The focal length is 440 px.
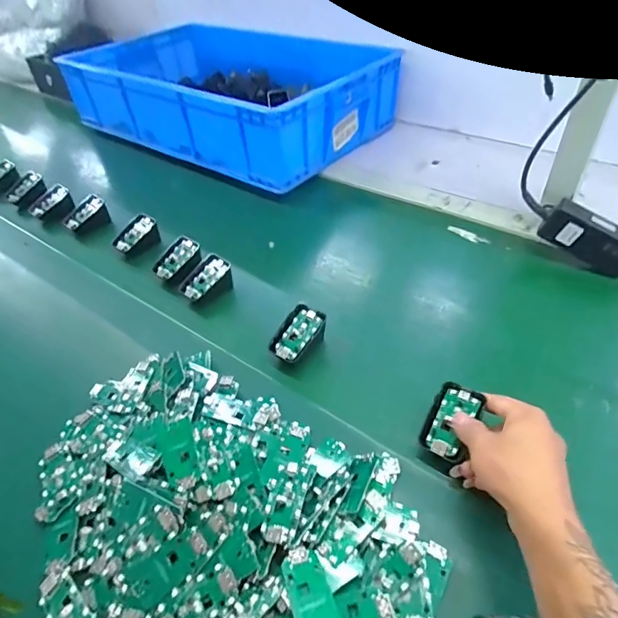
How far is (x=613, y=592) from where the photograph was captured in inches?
9.69

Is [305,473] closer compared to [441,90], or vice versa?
[305,473]

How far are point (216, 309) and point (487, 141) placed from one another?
65.9 centimetres

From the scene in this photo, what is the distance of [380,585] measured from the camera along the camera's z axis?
0.33 m

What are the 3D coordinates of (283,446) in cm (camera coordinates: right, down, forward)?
(-2.4, 12.8, 41.2)

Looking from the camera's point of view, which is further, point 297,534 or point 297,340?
point 297,340

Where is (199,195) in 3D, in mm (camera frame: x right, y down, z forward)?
(-272, -280, 1096)

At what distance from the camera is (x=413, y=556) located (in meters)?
0.33

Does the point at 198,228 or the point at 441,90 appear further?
the point at 198,228

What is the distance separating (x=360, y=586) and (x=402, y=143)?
2.687 ft

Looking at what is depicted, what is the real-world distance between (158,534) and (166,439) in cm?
8.1

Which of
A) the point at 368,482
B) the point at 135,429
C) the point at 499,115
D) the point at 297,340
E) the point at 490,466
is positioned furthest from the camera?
the point at 499,115

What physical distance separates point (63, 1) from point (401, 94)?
3.554ft

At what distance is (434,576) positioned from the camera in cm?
34.1

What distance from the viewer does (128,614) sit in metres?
0.34

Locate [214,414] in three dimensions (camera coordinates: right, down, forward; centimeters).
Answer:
(-9.1, 10.2, 42.7)

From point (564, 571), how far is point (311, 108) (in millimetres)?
679

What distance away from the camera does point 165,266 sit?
2.027ft

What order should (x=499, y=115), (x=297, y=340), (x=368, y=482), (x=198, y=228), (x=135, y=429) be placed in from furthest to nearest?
1. (x=198, y=228)
2. (x=499, y=115)
3. (x=297, y=340)
4. (x=135, y=429)
5. (x=368, y=482)

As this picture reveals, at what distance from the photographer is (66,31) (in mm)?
1326

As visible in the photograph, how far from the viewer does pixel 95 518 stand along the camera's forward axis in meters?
0.39

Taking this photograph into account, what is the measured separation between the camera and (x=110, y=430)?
0.44m

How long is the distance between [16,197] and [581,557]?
95.2 centimetres
